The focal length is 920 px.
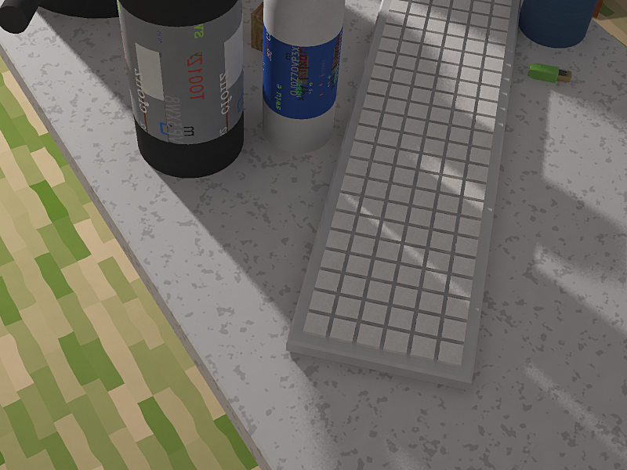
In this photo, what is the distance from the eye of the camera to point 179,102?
677mm

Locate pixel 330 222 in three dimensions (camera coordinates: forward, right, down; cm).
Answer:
(70.6, 1.3, -0.9)

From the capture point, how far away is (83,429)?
1590mm

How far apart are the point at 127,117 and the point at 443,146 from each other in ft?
0.876

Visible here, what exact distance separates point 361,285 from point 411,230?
2.57 inches

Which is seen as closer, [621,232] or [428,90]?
[621,232]

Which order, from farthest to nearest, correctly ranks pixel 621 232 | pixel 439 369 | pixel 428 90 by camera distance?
pixel 428 90
pixel 621 232
pixel 439 369

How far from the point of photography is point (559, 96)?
0.825 m

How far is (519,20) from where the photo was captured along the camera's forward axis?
88.1 cm

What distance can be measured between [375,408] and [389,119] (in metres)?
0.260

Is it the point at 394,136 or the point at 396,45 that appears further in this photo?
the point at 396,45

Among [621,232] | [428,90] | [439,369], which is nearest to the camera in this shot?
[439,369]

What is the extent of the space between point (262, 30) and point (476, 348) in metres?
0.352

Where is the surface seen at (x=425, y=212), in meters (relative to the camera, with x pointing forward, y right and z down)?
(0.713, 0.087, -0.017)

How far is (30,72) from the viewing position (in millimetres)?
810

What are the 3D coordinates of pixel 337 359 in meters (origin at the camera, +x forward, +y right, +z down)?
(0.644, 0.017, 0.087)

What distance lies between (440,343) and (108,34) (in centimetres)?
42.9

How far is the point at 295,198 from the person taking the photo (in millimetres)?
737

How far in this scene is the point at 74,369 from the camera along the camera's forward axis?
166.0cm

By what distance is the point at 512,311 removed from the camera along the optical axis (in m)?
0.682

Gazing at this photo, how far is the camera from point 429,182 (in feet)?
2.403

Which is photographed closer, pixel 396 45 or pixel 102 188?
pixel 102 188

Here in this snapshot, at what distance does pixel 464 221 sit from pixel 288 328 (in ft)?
0.531
